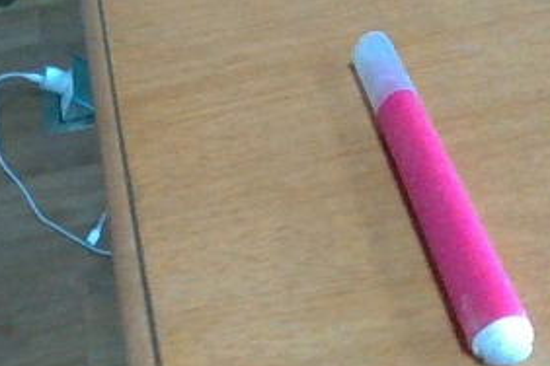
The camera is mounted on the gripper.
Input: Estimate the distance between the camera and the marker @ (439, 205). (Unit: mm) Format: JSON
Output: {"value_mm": 220}
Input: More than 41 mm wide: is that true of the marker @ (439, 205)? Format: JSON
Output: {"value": false}
